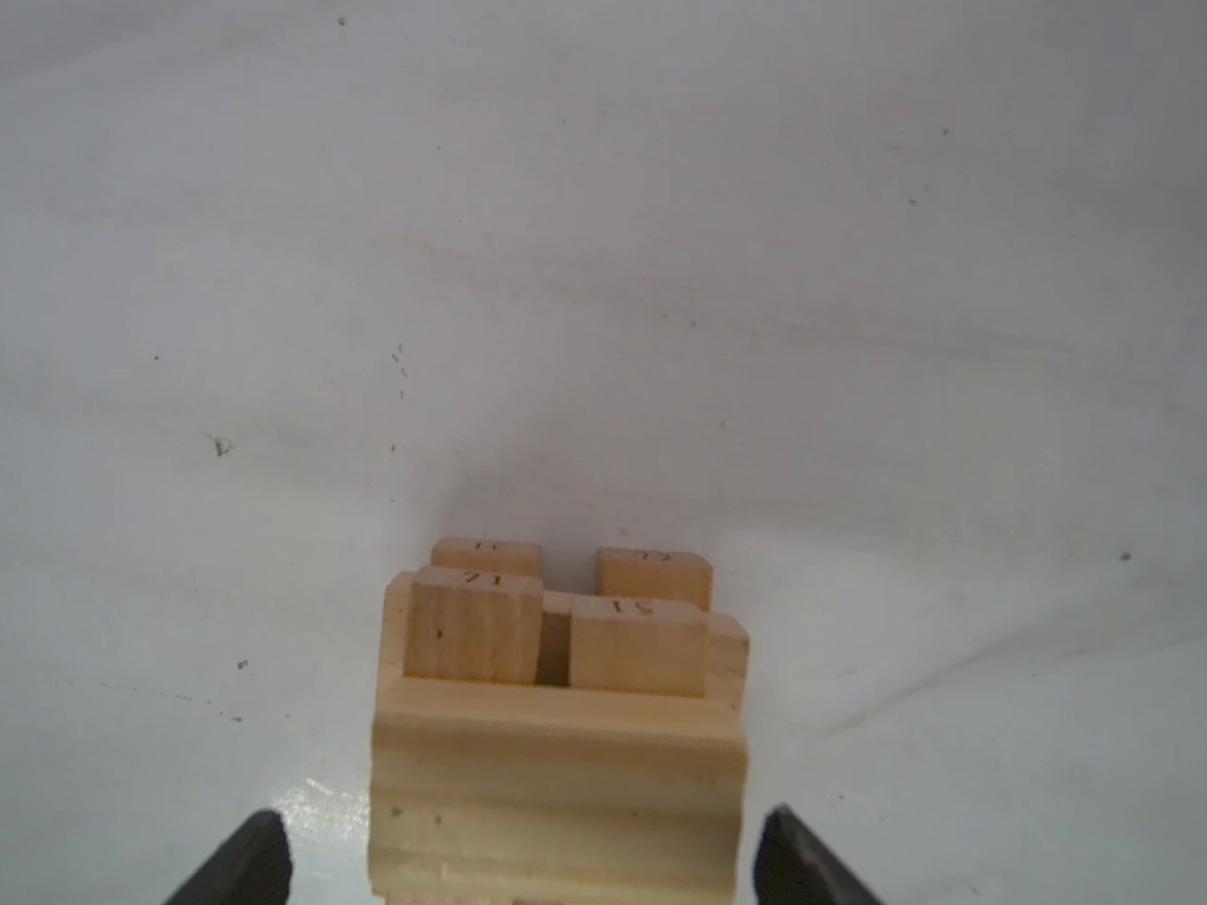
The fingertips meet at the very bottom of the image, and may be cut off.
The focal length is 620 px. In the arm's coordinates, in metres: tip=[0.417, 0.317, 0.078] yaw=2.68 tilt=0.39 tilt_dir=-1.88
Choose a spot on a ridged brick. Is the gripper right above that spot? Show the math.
Ridged brick: pixel (555, 774)
Going straight down, the gripper lands at: (514, 825)
Offset right in the picture ~ 0.006 m
Offset up in the picture ~ 0.008 m
Picture right, in the arm's axes = (cos(yaw), sin(yaw)) = (cos(2.68), sin(2.68)) = (-0.895, 0.445)
Picture up, in the arm's axes = (-sin(yaw), cos(yaw)) = (-0.445, -0.895)
Move = offset right * picture right + offset up * picture up = 0.006 * (-0.895, 0.445) + 0.008 * (-0.445, -0.895) = (-0.009, -0.004) m
New position = tip + move = (0.417, 0.317) + (-0.009, -0.004) = (0.408, 0.313) m
Distance to move = sqrt((-0.009)**2 + (-0.004)**2) = 0.010 m
Lined up (within 0.02 m)? 0.010 < 0.02, so yes
